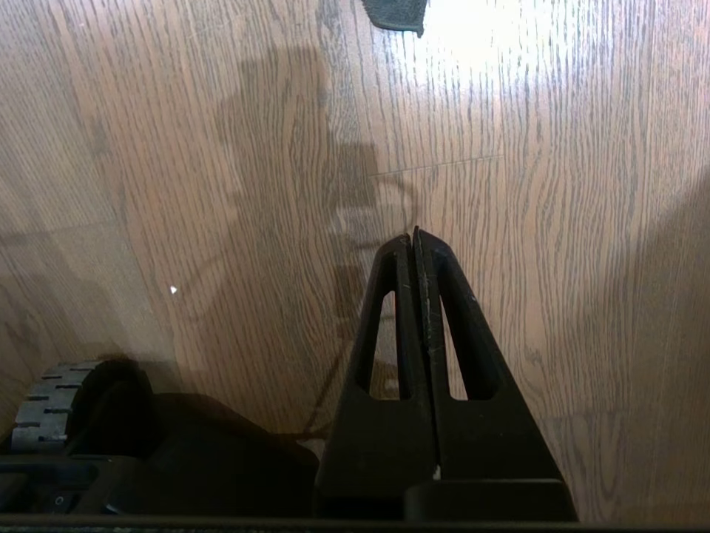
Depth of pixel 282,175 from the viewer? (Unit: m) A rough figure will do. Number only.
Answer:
0.45
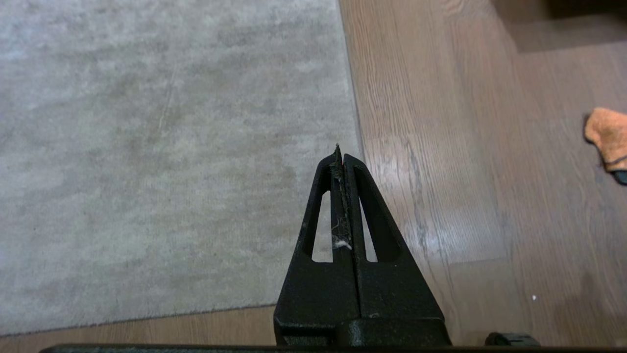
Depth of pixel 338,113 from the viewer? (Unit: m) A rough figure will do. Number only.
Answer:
0.74
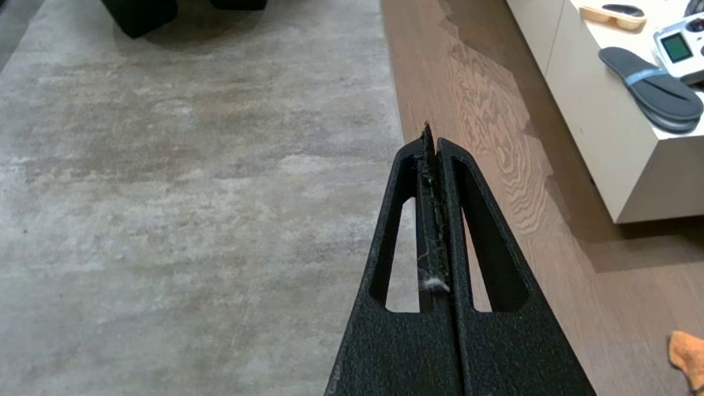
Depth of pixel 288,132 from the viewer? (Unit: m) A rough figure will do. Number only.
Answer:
1.63
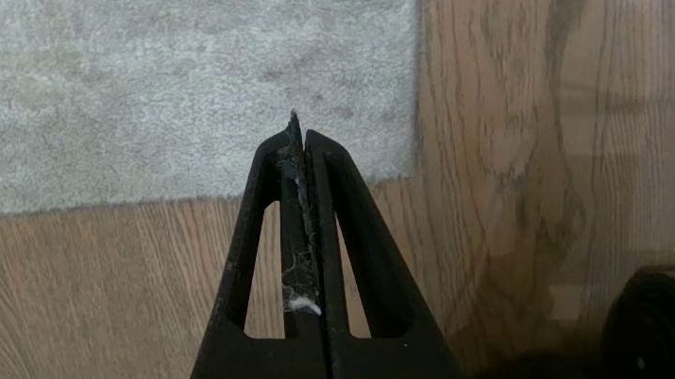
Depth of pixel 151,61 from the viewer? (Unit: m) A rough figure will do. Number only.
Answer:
0.43
